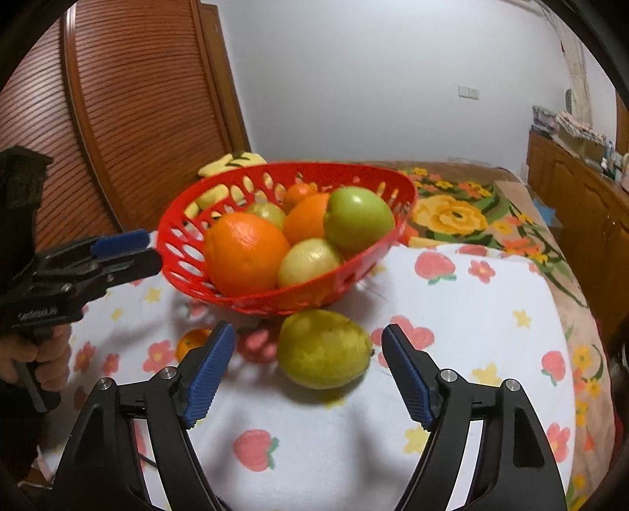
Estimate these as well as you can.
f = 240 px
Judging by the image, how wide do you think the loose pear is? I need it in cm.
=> 6.4
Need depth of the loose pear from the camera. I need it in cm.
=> 14.0
